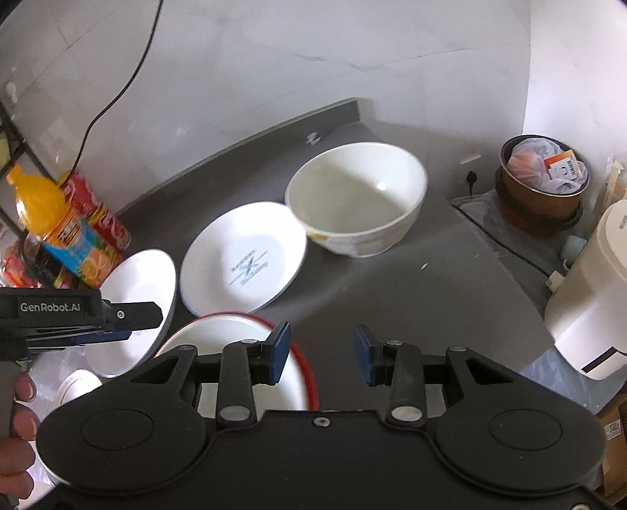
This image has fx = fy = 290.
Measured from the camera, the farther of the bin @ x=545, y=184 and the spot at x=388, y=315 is the bin @ x=545, y=184.
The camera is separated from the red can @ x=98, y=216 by 16.3 inches.
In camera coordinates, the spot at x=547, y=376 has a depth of 15.5 inches.
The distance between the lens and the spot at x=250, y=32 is 13.8 inches.
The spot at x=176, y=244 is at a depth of 17.3 inches.
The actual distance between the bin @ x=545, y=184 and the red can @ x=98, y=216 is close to 34.6 inches.
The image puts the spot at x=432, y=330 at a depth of 10.2 inches.
